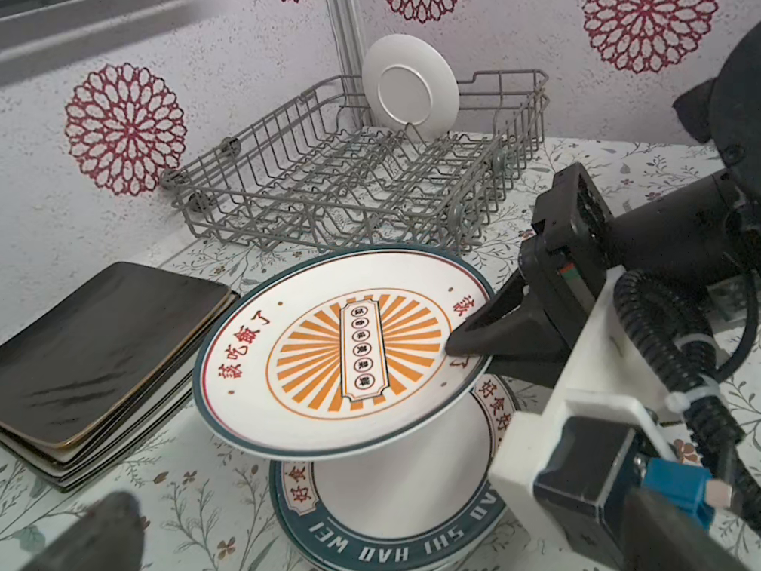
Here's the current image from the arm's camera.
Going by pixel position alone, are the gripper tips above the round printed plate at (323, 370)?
No.
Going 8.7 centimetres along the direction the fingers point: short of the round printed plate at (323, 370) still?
yes
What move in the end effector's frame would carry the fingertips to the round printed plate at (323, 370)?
It's 3.5 centimetres to the left, 11.3 centimetres down and 16.8 centimetres forward in the gripper's frame.
